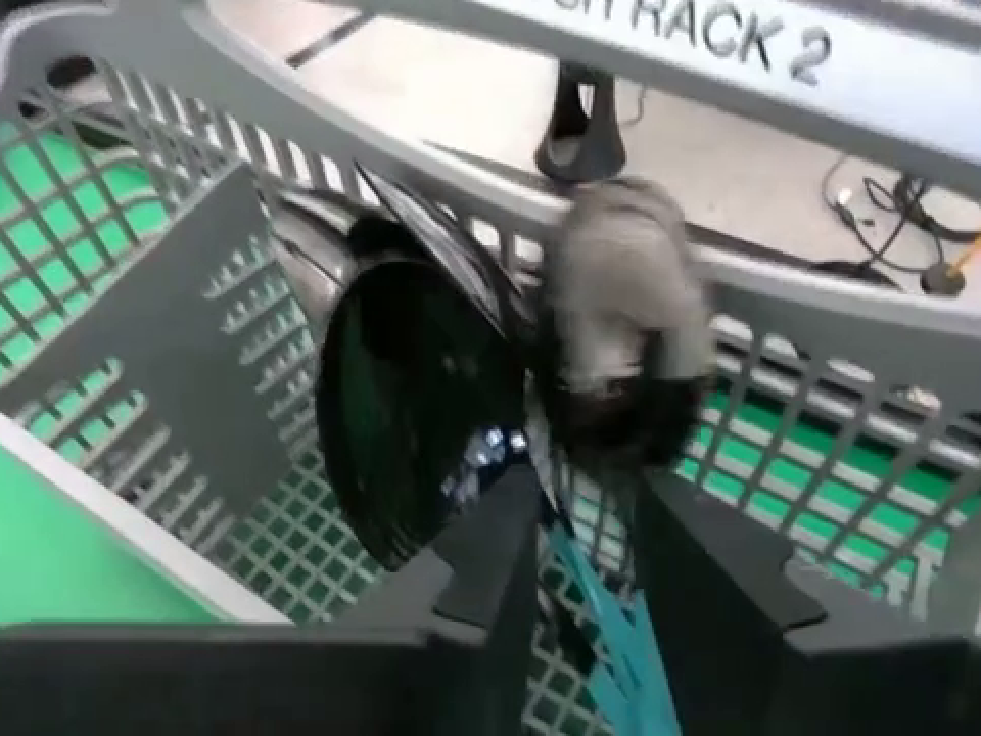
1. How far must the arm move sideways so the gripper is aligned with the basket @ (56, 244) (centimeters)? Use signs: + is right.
-15.2
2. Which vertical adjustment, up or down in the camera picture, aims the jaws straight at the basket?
up
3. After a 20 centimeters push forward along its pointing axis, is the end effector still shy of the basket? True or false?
False
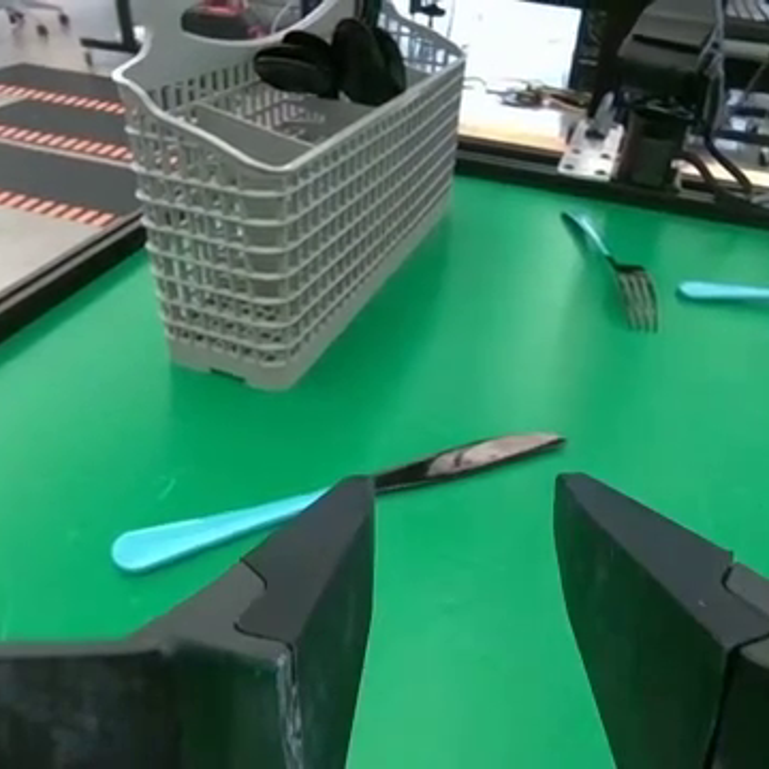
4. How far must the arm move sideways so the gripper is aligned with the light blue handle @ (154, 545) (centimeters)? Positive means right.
-12.4
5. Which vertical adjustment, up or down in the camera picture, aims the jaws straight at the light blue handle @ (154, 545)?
down
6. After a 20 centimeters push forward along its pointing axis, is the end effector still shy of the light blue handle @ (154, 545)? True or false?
False
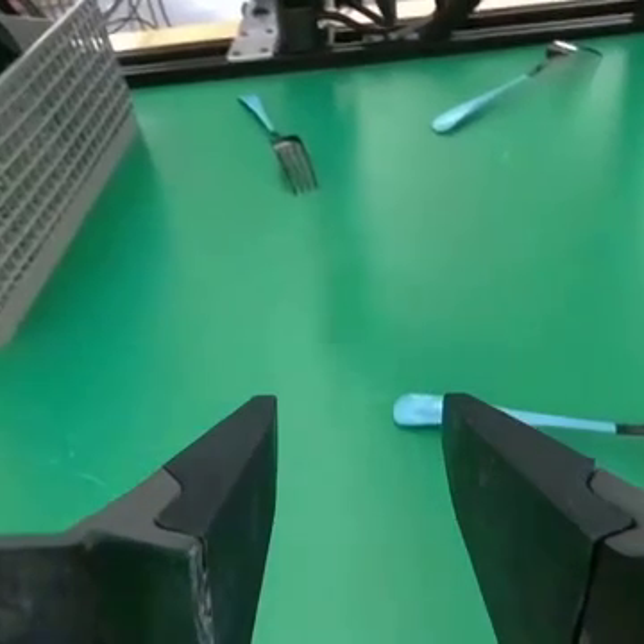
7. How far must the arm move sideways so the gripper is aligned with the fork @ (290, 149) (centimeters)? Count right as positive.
-3.0
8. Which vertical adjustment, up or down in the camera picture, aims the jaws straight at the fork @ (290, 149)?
up
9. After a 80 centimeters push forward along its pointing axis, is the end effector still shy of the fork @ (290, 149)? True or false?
False
